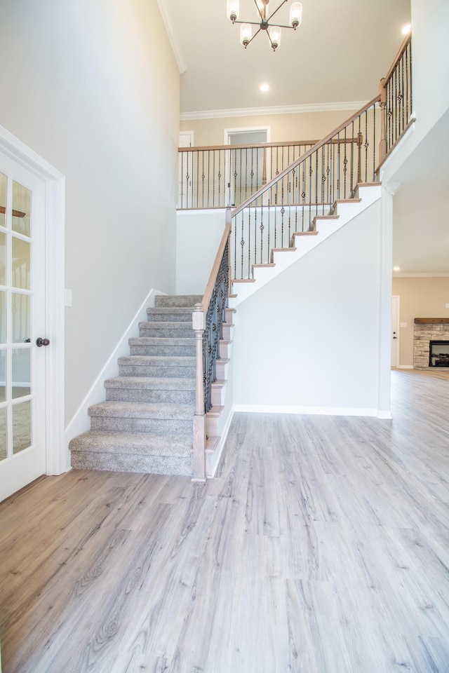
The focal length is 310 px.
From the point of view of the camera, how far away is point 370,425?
3529 mm

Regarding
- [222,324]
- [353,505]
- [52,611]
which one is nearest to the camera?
[52,611]

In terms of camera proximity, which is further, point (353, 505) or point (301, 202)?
point (301, 202)

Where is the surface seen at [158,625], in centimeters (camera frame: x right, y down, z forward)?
(-24, 106, 115)

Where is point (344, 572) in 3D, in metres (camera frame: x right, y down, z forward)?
(0.54, 1.06, 1.41)

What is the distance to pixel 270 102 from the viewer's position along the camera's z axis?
626 centimetres

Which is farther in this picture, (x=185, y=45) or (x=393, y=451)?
(x=185, y=45)

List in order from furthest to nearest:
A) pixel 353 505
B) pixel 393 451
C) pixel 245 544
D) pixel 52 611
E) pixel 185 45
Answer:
pixel 185 45 > pixel 393 451 > pixel 353 505 > pixel 245 544 > pixel 52 611

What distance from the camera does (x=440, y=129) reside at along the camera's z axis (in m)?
2.46

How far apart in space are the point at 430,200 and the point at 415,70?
1.59 meters

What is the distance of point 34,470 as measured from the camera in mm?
2191

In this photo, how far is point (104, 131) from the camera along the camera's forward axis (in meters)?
2.89

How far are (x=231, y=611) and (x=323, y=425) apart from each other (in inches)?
101

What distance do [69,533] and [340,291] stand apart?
11.8 ft

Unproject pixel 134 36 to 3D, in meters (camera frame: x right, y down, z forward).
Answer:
(-1.00, -3.34, 3.49)

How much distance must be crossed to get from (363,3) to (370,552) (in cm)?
633

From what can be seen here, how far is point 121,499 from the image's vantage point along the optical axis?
200 cm

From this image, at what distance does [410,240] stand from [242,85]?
13.7 feet

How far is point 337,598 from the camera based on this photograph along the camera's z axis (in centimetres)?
126

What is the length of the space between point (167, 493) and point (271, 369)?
7.44 feet

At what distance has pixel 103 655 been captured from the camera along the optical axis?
1039 millimetres

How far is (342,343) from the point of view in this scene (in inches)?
155

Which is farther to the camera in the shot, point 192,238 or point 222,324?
point 192,238
